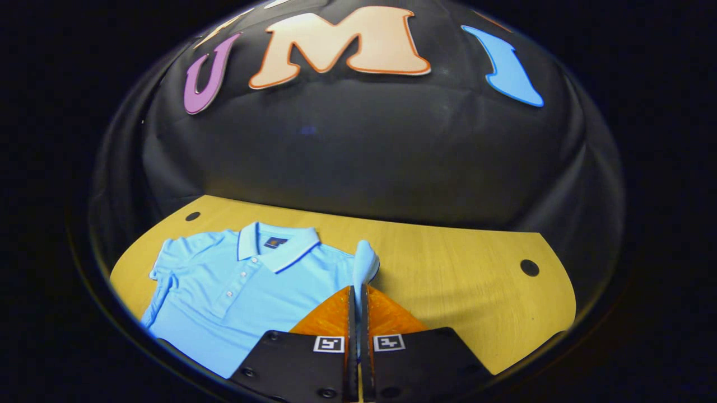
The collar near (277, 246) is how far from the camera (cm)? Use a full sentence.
The picture puts the collar near (277, 246) at a depth of 31.0 cm.
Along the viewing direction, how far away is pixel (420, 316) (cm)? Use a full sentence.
The estimated depth of pixel (420, 316) from the camera is 18.3 cm.
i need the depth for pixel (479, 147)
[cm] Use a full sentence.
The camera is separated from pixel (479, 147) by 27.1 cm.
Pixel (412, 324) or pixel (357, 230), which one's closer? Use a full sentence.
Comparing pixel (357, 230) and pixel (412, 324), the smaller distance from the camera belongs to pixel (412, 324).
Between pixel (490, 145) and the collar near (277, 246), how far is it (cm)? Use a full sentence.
A string stretched from the collar near (277, 246) to pixel (490, 145) would measure 47.4 cm.
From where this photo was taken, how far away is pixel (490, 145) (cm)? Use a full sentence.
By my estimate, pixel (490, 145) is 26.1 cm from the camera.
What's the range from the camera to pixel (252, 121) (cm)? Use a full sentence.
The scene depth at pixel (252, 121) is 31.2 cm.
